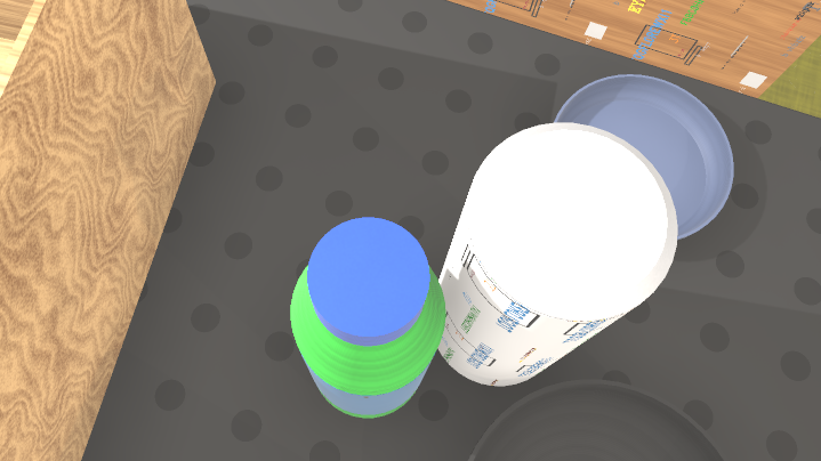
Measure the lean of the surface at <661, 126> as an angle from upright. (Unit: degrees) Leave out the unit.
90
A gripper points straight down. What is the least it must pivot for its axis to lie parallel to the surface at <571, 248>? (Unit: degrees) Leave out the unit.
90
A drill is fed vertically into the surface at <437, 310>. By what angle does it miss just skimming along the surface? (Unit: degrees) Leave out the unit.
20
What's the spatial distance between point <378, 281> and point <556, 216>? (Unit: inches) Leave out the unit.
2
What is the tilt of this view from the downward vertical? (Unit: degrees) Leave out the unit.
18
